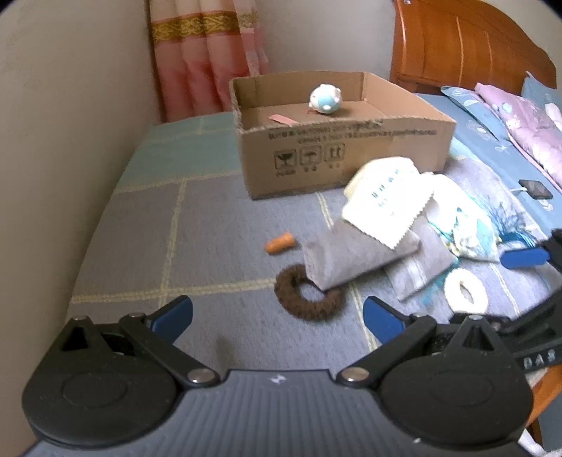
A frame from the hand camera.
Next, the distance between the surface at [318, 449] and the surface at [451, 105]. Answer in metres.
1.262 m
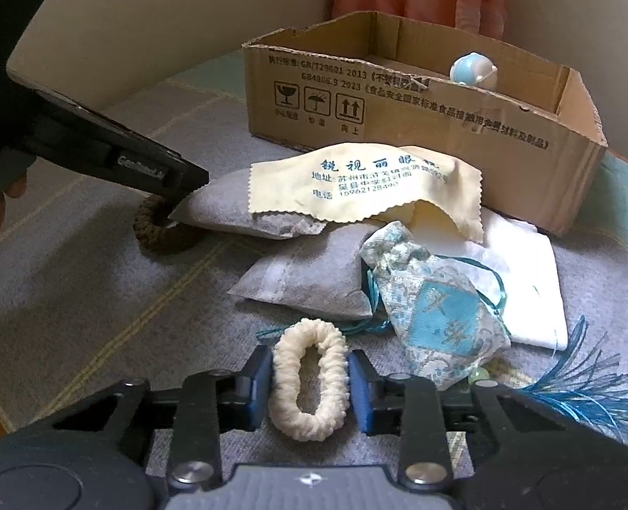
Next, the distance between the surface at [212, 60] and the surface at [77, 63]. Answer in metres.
0.187 m
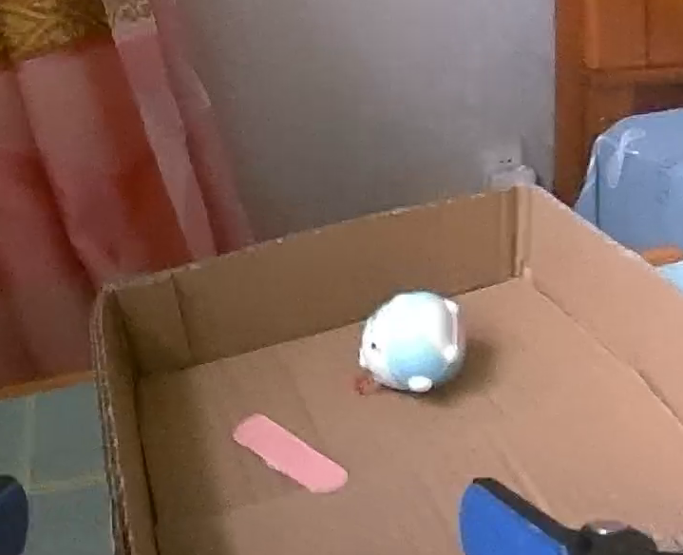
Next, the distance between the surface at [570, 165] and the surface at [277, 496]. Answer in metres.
0.977 m
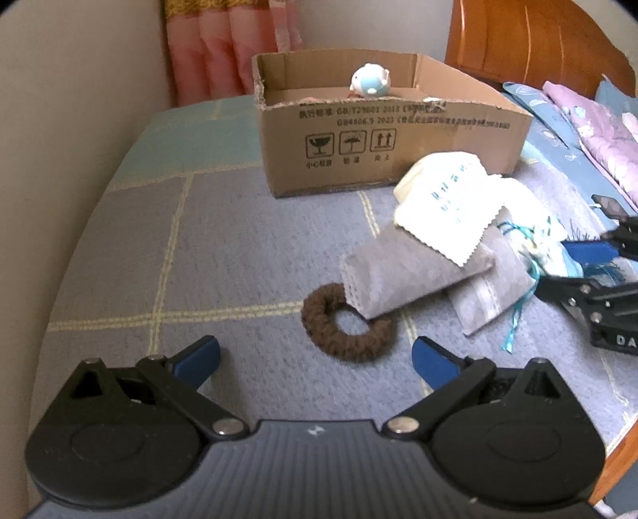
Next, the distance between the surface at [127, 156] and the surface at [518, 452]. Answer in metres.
0.412 m
